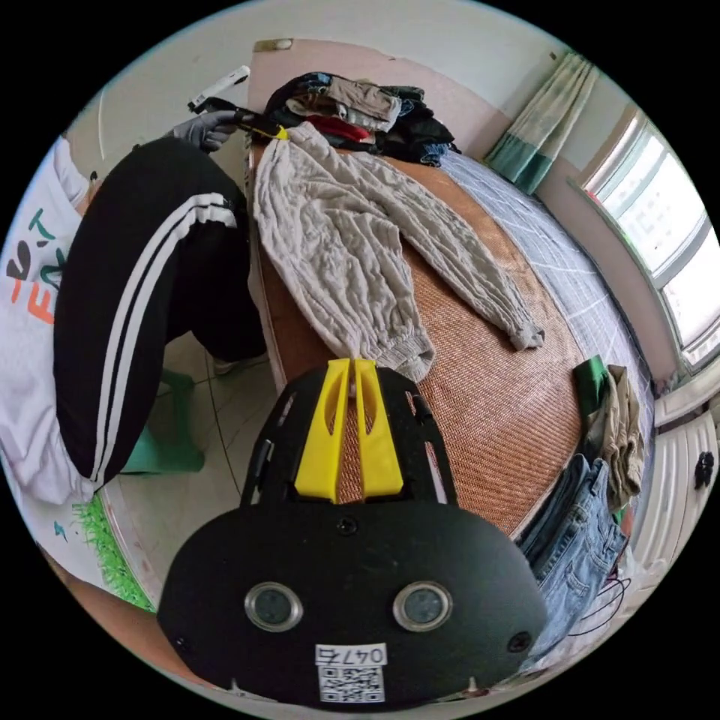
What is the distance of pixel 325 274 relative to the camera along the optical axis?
236 millimetres

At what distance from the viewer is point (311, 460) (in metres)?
0.067

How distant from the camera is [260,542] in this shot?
0.038 metres

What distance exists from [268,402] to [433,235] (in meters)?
0.683

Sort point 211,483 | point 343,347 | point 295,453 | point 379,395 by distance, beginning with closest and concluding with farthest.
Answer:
point 295,453 → point 379,395 → point 343,347 → point 211,483

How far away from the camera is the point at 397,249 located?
0.886 feet

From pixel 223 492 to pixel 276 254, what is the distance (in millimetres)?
742

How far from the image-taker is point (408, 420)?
8.1 cm

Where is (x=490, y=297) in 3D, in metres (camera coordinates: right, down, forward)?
(0.219, -0.116, 0.312)

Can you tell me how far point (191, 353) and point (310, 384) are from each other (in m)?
0.875

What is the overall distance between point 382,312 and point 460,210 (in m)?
0.473

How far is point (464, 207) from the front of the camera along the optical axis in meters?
0.457

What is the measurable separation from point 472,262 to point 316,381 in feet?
1.273

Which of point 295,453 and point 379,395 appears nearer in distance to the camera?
point 295,453

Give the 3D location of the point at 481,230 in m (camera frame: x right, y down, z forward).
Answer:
(0.308, -0.345, 0.426)

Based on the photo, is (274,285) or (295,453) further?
(274,285)

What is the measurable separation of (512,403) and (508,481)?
109mm

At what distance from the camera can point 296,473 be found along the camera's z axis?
0.063m

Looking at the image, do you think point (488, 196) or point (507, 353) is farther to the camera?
point (488, 196)

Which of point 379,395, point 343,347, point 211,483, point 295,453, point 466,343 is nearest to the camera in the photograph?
point 295,453

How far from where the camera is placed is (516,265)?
0.413 m

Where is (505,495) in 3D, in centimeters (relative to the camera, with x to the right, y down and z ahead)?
(18.3, 16.6, 20.2)

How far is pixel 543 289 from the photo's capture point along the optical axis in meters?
0.416
